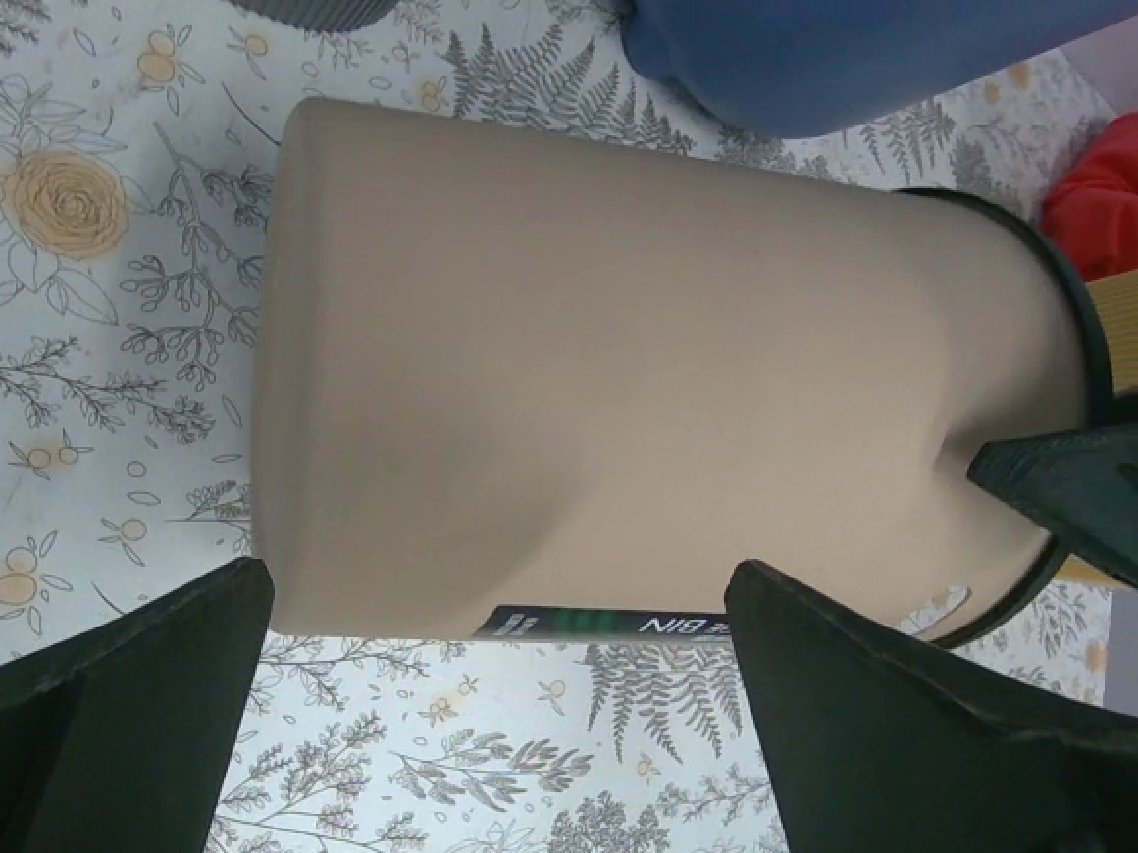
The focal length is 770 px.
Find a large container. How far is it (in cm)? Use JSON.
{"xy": [573, 373], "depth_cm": 17.2}
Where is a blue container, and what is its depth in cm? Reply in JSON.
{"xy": [774, 67], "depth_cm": 36.7}
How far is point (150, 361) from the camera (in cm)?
28.8
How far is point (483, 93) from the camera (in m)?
0.366
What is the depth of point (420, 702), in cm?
34.3
